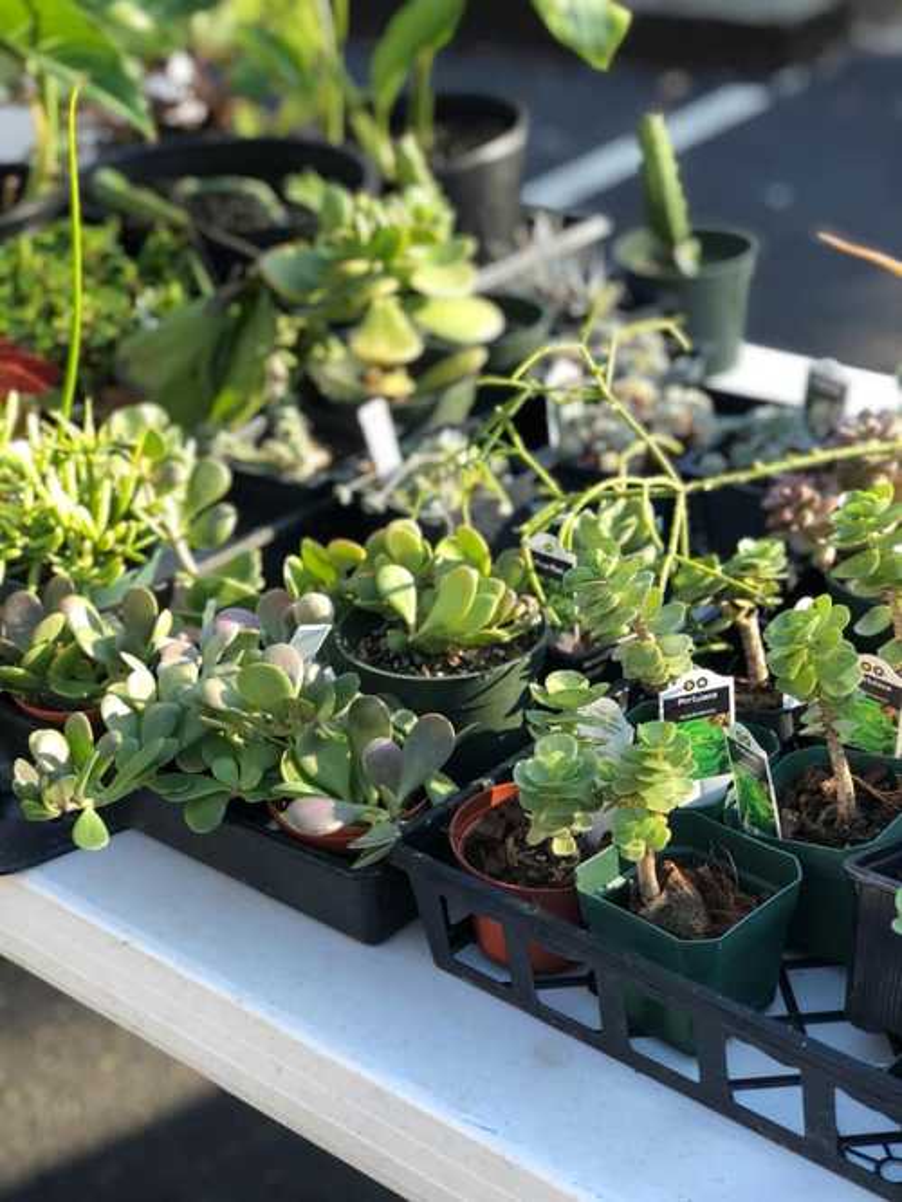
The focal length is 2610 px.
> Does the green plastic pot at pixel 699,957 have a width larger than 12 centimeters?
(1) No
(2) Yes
(1) No
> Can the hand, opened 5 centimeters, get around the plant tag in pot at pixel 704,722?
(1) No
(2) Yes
(2) Yes
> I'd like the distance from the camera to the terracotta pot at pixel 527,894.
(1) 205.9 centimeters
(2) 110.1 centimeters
(2) 110.1 centimeters
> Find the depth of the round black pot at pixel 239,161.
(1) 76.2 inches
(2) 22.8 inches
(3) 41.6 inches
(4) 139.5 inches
(1) 76.2 inches
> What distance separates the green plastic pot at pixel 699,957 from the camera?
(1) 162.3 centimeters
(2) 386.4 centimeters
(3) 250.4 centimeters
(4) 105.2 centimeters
(4) 105.2 centimeters
